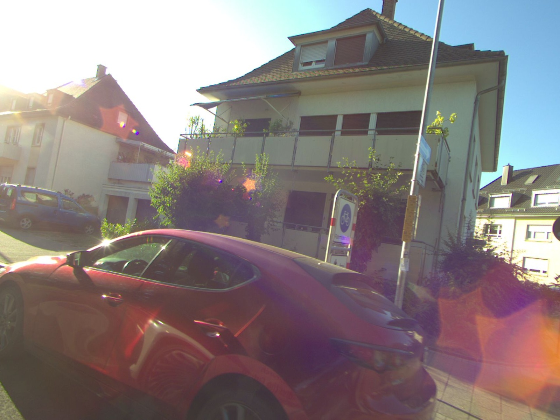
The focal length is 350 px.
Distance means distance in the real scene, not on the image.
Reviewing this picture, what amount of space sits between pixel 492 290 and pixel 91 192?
26.5m

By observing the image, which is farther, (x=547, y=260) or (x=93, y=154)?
(x=547, y=260)

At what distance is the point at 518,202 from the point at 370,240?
123 ft

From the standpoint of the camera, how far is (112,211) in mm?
19417

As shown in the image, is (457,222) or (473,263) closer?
(473,263)

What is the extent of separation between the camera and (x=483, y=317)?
6228 millimetres

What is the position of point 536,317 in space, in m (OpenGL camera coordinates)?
(6.03, -2.44, -8.04)

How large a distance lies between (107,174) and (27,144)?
5.65 meters

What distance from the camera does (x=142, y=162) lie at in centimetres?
2915

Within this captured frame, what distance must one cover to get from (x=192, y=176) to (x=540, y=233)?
3645 cm

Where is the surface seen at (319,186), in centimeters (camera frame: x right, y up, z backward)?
(140, 82, -1235)

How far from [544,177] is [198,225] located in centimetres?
4183

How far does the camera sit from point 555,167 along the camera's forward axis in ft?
125

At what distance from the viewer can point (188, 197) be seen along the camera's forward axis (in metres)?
9.96

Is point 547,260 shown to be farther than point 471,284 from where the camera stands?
Yes

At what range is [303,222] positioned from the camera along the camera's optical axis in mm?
12486

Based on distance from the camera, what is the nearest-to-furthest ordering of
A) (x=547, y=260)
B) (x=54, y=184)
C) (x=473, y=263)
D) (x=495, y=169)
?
(x=473, y=263)
(x=495, y=169)
(x=54, y=184)
(x=547, y=260)

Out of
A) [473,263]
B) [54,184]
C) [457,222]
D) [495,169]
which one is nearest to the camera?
[473,263]

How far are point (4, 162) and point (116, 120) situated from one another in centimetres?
911

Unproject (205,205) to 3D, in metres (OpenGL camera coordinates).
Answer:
(-2.34, 0.11, -10.90)

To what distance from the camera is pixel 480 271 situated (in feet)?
22.5

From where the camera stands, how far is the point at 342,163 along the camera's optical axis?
31.7ft

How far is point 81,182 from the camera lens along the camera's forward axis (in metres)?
25.0
